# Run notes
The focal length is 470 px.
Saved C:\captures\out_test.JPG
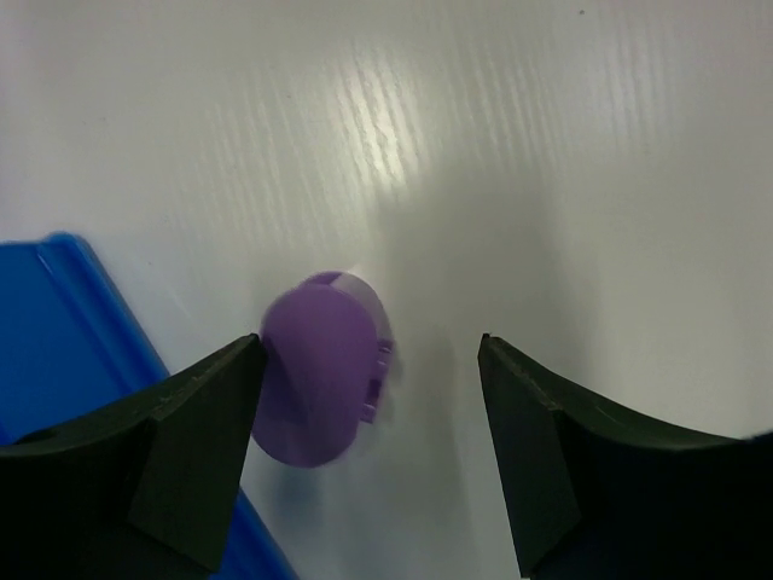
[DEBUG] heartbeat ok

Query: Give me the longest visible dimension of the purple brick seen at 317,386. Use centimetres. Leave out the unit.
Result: 6.7
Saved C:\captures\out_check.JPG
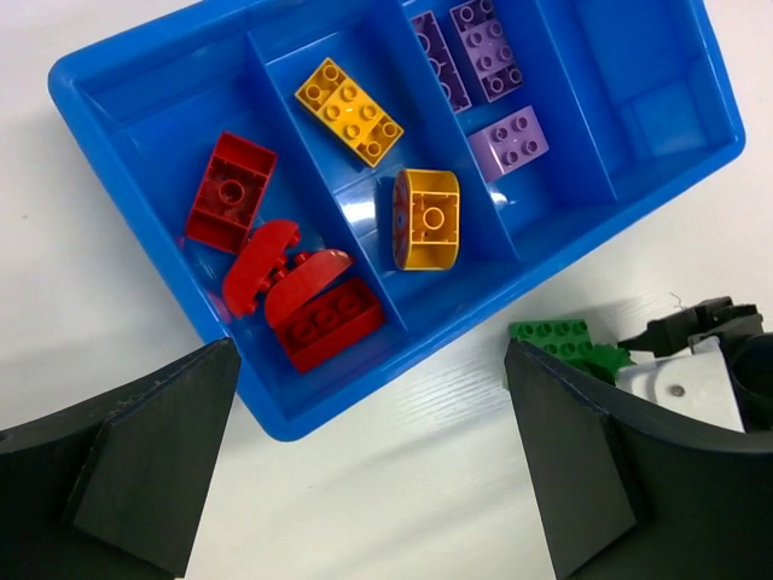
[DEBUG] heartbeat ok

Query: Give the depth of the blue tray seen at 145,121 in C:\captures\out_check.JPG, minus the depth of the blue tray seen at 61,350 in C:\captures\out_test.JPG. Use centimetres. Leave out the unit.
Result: 11.2
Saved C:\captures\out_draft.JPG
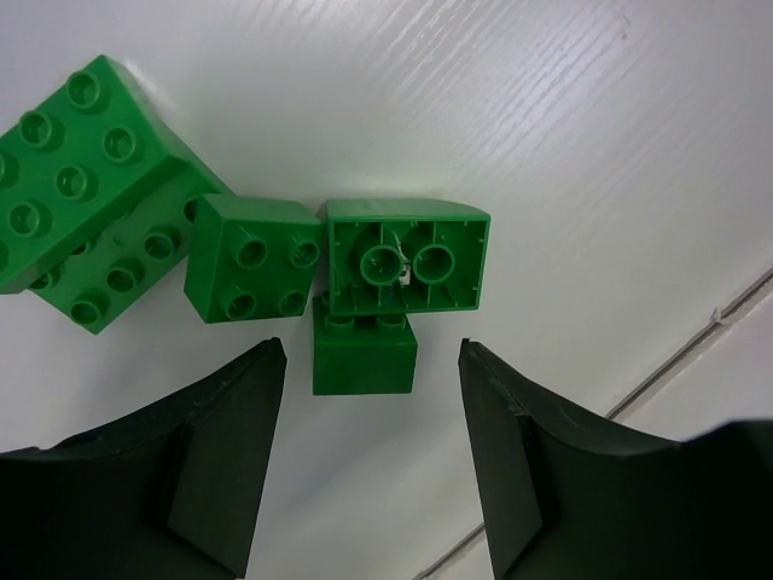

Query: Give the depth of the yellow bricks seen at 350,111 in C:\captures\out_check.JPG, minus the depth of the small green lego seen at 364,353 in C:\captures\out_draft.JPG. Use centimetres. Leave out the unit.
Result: 14.7
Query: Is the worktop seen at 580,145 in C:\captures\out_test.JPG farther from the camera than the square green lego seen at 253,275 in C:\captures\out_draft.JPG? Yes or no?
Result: Yes
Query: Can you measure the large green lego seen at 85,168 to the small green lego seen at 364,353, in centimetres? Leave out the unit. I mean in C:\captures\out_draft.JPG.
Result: 8.7
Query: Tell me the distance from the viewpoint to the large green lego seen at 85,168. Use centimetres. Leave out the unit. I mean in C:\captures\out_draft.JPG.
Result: 11.6
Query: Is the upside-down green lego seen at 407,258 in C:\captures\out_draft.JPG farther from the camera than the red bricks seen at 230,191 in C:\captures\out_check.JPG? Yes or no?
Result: No
